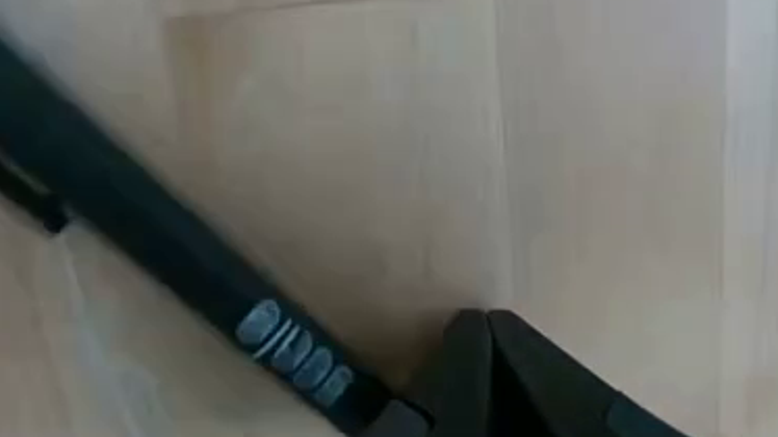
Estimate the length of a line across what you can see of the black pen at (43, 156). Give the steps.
Actual size ~ 1.2 cm
Endpoints: (11, 199), (80, 110)
Size in the image = sqrt((80 - 11)**2 + (199 - 110)**2) = 113 px
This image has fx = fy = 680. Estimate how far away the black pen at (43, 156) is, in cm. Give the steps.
Distance = focal length * actual size / size in the image = 680 * 1.2 / 113 = 7.2 cm
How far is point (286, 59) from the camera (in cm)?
8.3
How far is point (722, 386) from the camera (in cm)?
12.9
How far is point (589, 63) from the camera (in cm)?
9.8
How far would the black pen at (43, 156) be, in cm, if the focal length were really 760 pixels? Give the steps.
Distance = focal length * actual size / size in the image = 760 * 1.2 / 113 = 8.1 cm
